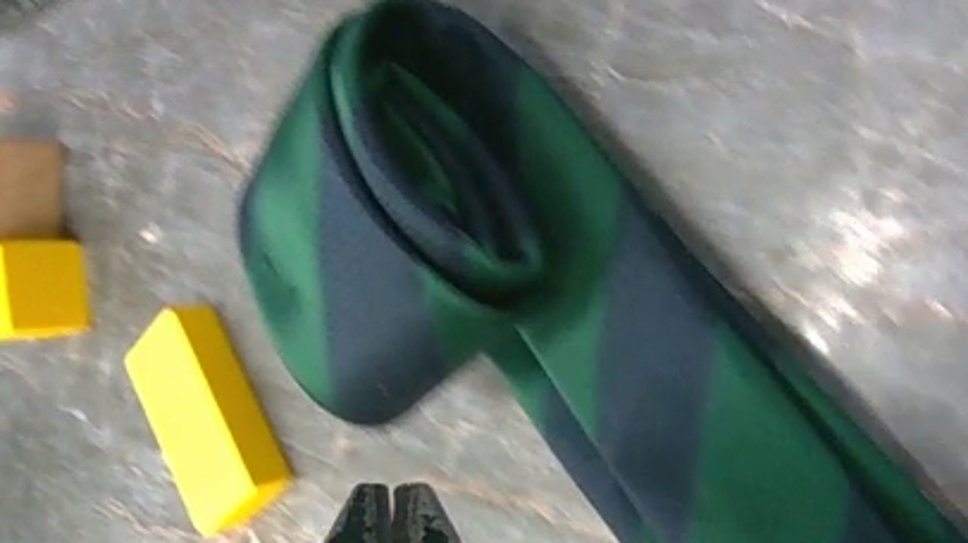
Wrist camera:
The dark green-and-navy plaid fabric necktie doesn't move. Which way, right or left, does the yellow block located at <222, 456> need to travel in the image to reach it?
Answer:
right
The dark green-and-navy plaid fabric necktie is staying where it is; to get the yellow block located at <222, 456> there, must it go farther from the camera or closer to it?
Answer:
closer
Should the dark green-and-navy plaid fabric necktie go down or up in the frame in order to reach the yellow block located at <222, 456>?
Answer:
down
